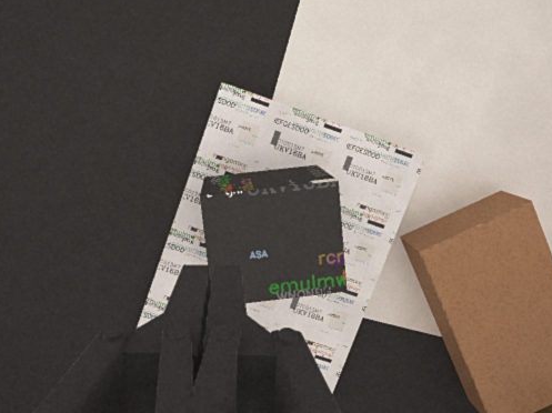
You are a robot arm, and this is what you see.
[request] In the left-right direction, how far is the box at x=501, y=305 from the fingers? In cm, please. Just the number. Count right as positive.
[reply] 18.0
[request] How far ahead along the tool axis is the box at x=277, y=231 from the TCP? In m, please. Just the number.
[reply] 0.091
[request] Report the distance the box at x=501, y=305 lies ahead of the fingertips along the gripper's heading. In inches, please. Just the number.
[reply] 4.9
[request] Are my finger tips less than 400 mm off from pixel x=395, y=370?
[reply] yes
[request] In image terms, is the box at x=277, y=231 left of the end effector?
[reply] no
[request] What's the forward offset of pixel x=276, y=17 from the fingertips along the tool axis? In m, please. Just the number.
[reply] 0.190
